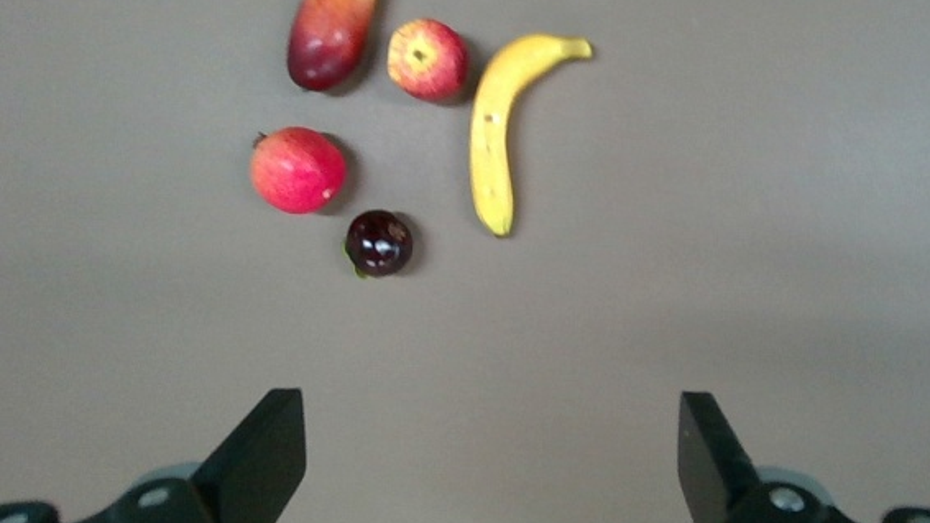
Question: With the gripper camera view in mind, would the apple be wider than 0.16 m? Answer yes or no.
Answer: no

Question: Please state how far the banana at <501, 127> has to travel left/right, up/down and forward/back, in directions relative to the camera, to get to the apple at <428, 58>. Measure in m.
Answer: 0.062 m left, then 0.057 m up, then 0.024 m back

